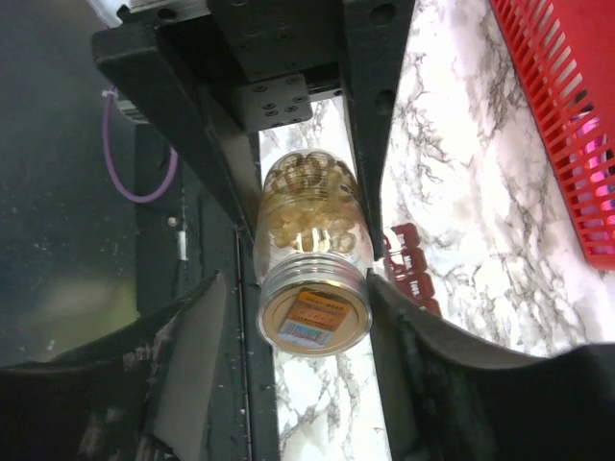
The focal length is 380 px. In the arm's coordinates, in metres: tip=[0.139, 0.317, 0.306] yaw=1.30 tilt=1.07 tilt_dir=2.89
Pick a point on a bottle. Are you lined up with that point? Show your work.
Bottle: at (312, 247)
Spot straight below the gripper: (294, 282)
Error right in the picture ~ 0.008 m
Error up in the picture ~ 0.012 m
Picture right, in the arm's axes = (cos(yaw), sin(yaw)) = (cos(1.30), sin(1.30)) = (0.267, 0.964)
Picture up, in the arm's axes = (-sin(yaw), cos(yaw)) = (-0.964, 0.267)
Move = error right * picture right + error up * picture up = 0.008 * (0.267, 0.964) + 0.012 * (-0.964, 0.267) = (-0.009, 0.011) m
New position = tip + move = (0.139, 0.317) + (-0.009, 0.011) = (0.130, 0.328) m
Distance to move = sqrt((-0.009)**2 + 0.011**2) = 0.014 m
Lined up (within 0.02 m)? 0.014 < 0.02, so yes
